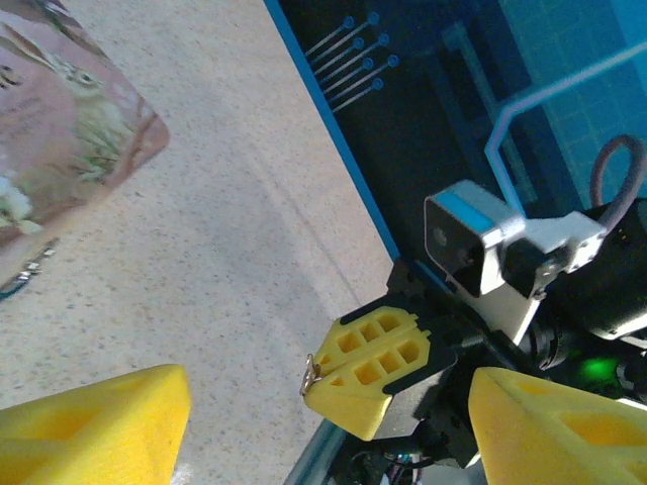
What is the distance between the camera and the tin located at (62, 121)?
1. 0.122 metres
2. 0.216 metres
2
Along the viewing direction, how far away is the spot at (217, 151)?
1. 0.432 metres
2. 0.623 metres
1
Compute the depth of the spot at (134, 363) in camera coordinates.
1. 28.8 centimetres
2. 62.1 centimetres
1
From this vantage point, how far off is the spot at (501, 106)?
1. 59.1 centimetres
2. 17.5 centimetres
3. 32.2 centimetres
1
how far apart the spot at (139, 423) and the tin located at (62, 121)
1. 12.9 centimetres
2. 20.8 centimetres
2
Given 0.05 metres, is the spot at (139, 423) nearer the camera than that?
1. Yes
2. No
2
